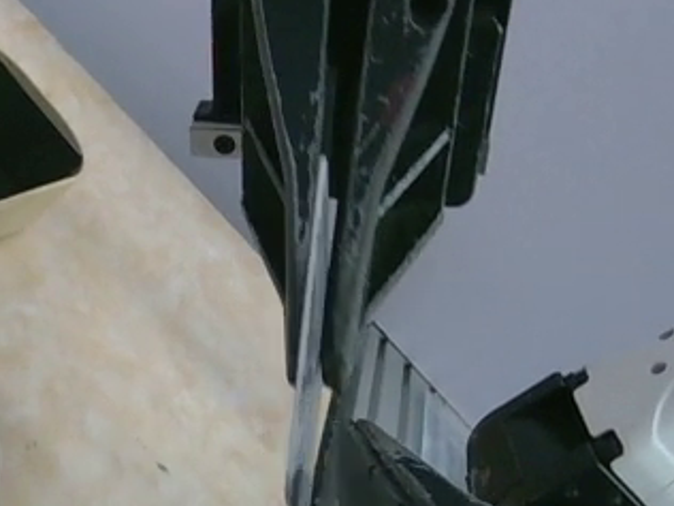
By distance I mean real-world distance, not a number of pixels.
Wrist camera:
The vector from the spot at (146,144) to the spot at (544,255) has a length of 31.7 cm.
The range from the camera to the spot at (146,144) is 64.2 cm.
The image puts the spot at (361,276) at a depth of 19.2 cm.
The distance between the lens and the spot at (212,171) is 70.2 cm.
Measured from the camera, the farther of the spot at (544,255) and the spot at (214,481) is the spot at (544,255).
The vector from the spot at (212,171) to the spot at (361,276) has a length of 52.4 cm.
